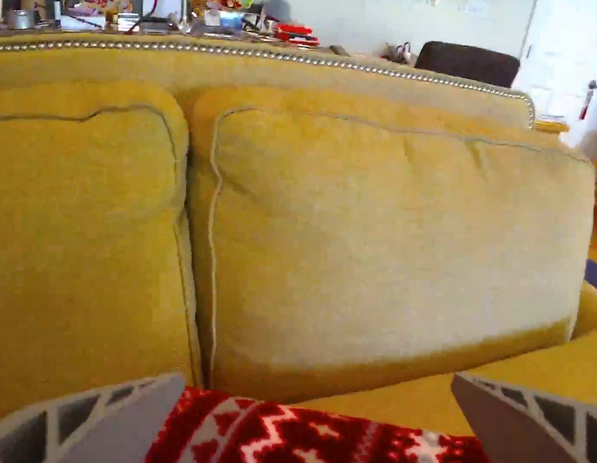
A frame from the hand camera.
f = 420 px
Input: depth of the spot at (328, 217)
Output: Estimated at 45.4 cm.
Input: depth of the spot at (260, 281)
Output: Estimated at 45.2 cm.
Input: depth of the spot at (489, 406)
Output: Estimated at 9.3 cm.
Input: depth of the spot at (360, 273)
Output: Estimated at 46.4 cm.
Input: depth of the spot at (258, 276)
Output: Estimated at 45.2 cm.
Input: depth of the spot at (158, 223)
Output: Estimated at 41.8 cm.
